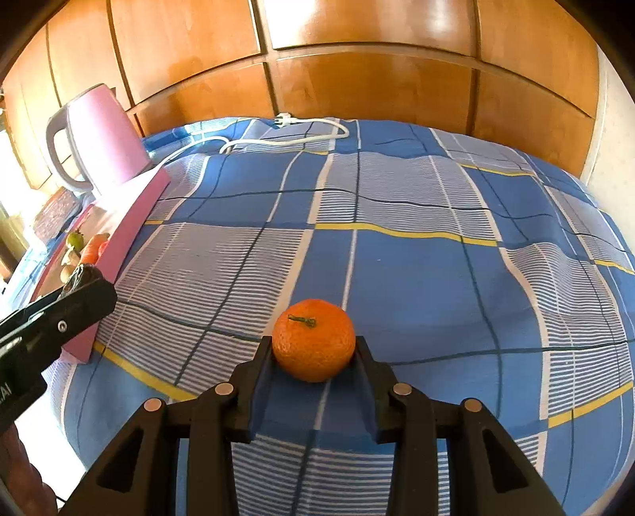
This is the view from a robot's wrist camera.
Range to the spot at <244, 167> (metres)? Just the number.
0.27
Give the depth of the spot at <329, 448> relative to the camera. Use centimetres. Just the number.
9
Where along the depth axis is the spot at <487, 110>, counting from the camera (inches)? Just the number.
11
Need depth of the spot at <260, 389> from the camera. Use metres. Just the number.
0.08
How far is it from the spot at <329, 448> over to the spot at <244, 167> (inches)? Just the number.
12
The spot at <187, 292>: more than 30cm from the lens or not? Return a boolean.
False
